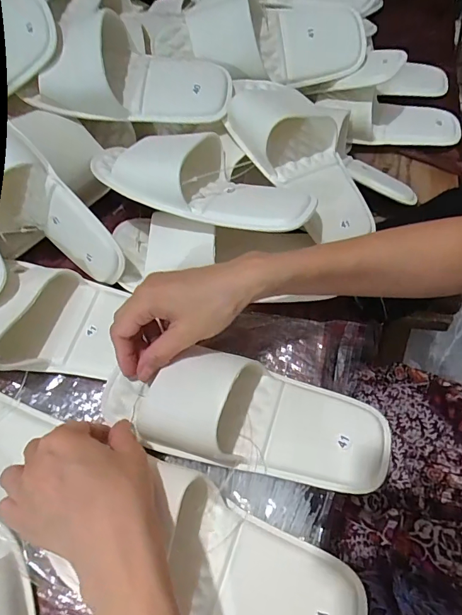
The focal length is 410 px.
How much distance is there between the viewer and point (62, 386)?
0.383 meters

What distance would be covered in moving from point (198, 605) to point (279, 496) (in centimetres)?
9.2

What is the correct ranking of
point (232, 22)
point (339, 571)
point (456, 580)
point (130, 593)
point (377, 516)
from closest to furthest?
point (130, 593) → point (339, 571) → point (456, 580) → point (377, 516) → point (232, 22)

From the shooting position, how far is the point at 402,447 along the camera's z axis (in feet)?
1.511

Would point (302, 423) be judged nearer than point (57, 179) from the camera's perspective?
Yes

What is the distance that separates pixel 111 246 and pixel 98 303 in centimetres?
6.3

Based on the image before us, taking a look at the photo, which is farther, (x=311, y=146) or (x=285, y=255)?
(x=311, y=146)

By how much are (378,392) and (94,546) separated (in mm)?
380

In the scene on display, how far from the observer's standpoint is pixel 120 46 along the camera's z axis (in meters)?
0.439

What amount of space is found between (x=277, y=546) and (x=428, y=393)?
0.276 m

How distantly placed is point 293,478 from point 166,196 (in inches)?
10.69

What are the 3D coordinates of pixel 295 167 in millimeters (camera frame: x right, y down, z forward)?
(68, -148, 434)

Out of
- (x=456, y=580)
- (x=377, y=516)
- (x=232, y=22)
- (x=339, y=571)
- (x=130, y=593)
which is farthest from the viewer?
(x=232, y=22)

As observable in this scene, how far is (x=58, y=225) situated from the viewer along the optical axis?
40.8 cm

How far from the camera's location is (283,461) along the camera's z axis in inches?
12.58

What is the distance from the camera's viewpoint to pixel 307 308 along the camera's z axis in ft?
1.334

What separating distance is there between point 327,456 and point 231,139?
0.338m

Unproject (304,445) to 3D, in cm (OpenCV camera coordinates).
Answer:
(5.9, 11.2, 32.5)

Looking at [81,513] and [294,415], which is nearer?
[81,513]

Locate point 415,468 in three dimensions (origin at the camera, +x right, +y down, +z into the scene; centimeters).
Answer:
(19.0, 16.5, 41.5)

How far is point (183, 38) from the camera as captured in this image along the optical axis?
1.690 ft

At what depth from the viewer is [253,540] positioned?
0.283m

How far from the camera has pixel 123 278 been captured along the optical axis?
0.425 metres
